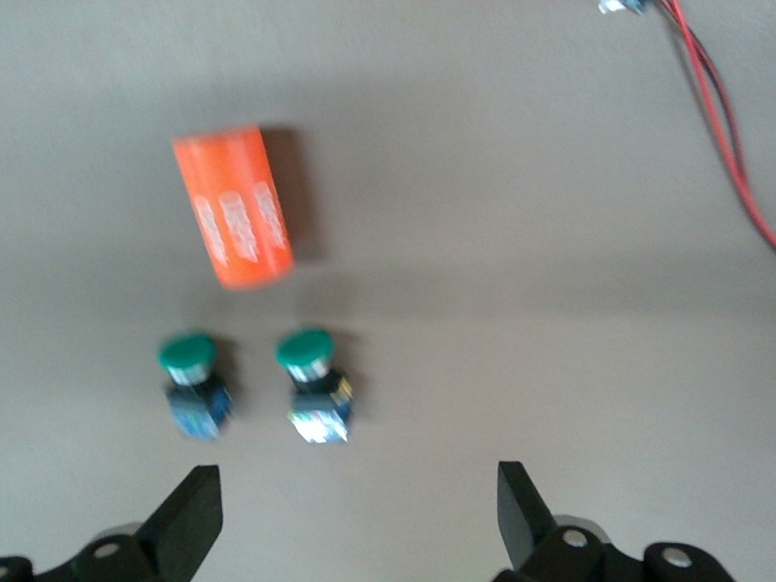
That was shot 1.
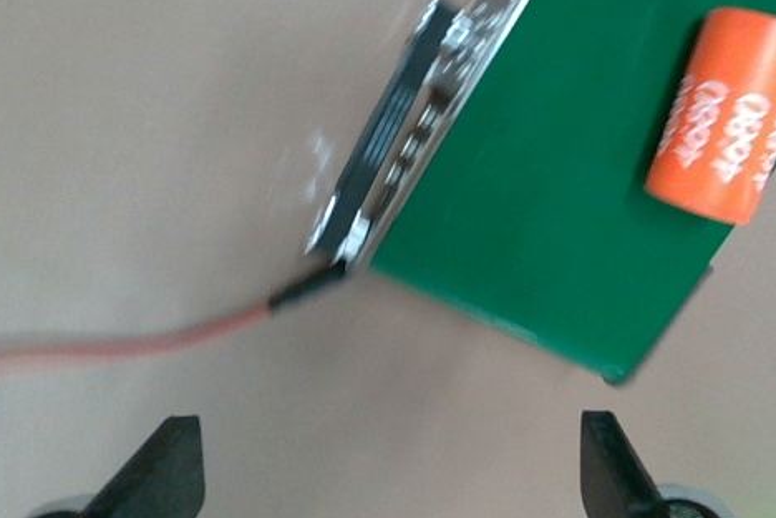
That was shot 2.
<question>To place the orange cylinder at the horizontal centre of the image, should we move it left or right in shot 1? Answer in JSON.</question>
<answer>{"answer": "right"}</answer>
